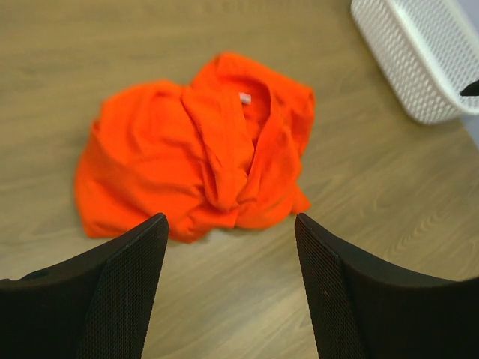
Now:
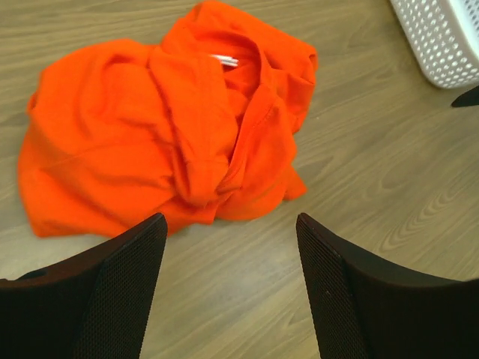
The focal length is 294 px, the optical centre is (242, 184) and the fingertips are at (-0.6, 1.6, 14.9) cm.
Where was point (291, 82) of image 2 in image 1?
[295, 115]
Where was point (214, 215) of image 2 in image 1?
[234, 221]
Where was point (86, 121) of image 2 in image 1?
[136, 139]
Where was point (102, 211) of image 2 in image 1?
[144, 214]
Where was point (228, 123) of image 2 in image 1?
[246, 143]
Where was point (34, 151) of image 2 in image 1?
[91, 164]
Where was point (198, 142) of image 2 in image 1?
[224, 156]
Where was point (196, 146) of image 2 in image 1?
[222, 160]
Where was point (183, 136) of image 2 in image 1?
[212, 151]
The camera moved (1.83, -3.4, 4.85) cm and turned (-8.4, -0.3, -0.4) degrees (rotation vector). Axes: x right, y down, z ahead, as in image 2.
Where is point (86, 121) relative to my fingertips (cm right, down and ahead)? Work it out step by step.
In image 1: (136, 139)
Lens distortion: small
Corrected for the turn = (136, 139) rotated by (8.4, 0.3, 0.4) degrees = (135, 93)
Parallax in x = 135 - 86 = 49 px
Pixels from centre = 135 - 242 = -107 px
Depth = (focal length · move right - pixels from centre · move ahead) / parallax = (294 · 1.83 - (-107) · 4.85) / 49 = (538.02 - (-518.95)) / 49 = 1056.97 / 49 = 21.6 cm
Right of the camera = (x - centre x) · depth / focal length = (86 - 242) · 21.6 / 294 = -11.5 cm
Down from the camera = (y - centre y) · depth / focal length = (121 - 184) · 21.6 / 294 = -4.6 cm
Offset = (right, down, depth) - fingertips = (-11.5, -4.6, 21.6) - (-0.6, 1.6, 14.9) = (-10.9, -6.2, 6.7) cm
Would the fingertips close on that exact spot? no
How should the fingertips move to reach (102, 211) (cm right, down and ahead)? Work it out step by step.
In image 1: (144, 214)
Lens distortion: small
Corrected for the turn = (144, 214) rotated by (8.4, 0.3, 0.4) degrees = (146, 170)
Parallax in x = 146 - 102 = 44 px
Pixels from centre = 146 - 242 = -96 px
Depth = (focal length · move right - pixels from centre · move ahead) / parallax = (294 · 1.83 - (-96) · 4.85) / 44 = (538.02 - (-465.6)) / 44 = 1003.62 / 44 = 22.8 cm
Right of the camera = (x - centre x) · depth / focal length = (102 - 242) · 22.8 / 294 = -10.9 cm
Down from the camera = (y - centre y) · depth / focal length = (211 - 184) · 22.8 / 294 = 2.1 cm
Offset = (right, down, depth) - fingertips = (-10.9, 2.1, 22.8) - (-0.6, 1.6, 14.9) = (-10.3, 0.5, 7.9) cm
Would the fingertips close on that exact spot? no
